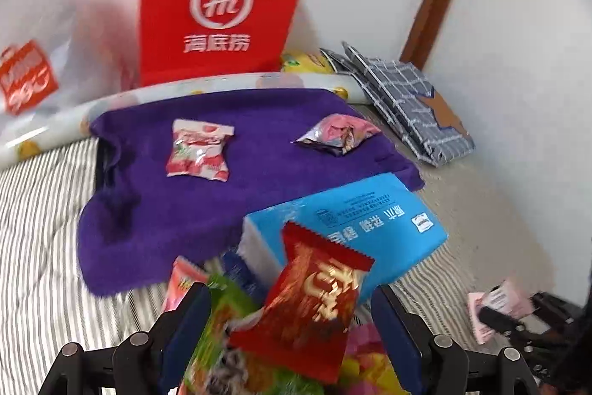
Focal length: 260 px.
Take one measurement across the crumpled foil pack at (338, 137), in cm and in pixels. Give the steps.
Real span ≈ 5.1 cm
Edges: (324, 117), (348, 152)
Span in pixels = √((348 - 324)² + (152 - 117)²) = 42 px
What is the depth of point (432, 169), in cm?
37.9
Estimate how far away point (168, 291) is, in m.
0.158
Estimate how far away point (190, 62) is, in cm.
31.0
